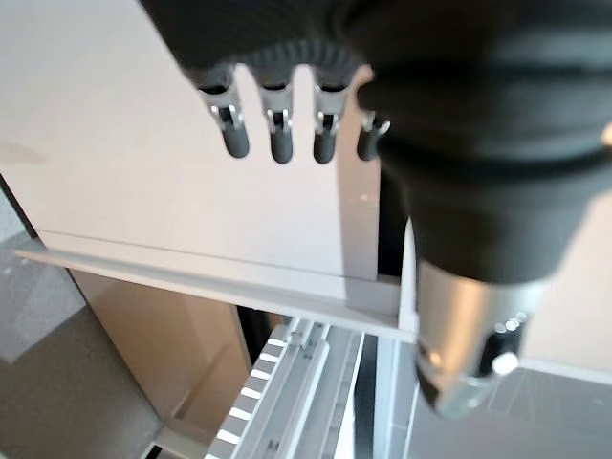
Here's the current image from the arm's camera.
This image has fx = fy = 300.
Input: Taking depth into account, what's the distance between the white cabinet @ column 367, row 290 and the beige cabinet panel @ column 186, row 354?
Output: 60.2 cm
